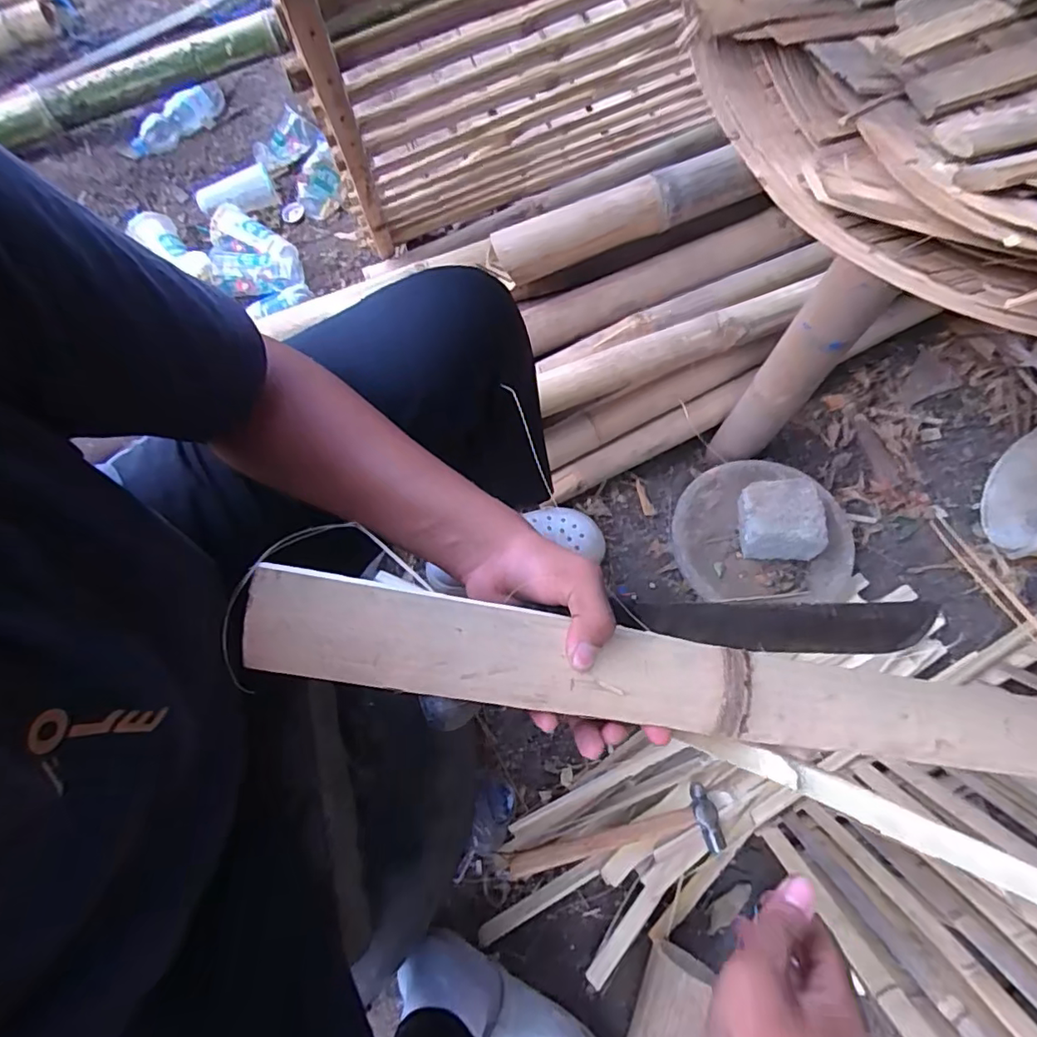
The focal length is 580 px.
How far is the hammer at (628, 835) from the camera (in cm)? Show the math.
Edge pixels: (507, 861), (723, 832)
Physical size across the line of sight ≈ 27.9 cm
Size in pixels = √((723 − 507)² + (861 − 832)²) = 218 px
Depth = focal length × physical size / size in pixels = 580 × 27.9 / 218 = 74.2 cm
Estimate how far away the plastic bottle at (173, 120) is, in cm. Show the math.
Edge pixels: (121, 151), (224, 94)
Physical size across the line of sight ≈ 24.7 cm
Size in pixels = √((224 − 121)² + (151 − 94)²) = 118 px
Depth = focal length × physical size / size in pixels = 580 × 24.7 / 118 = 121.4 cm
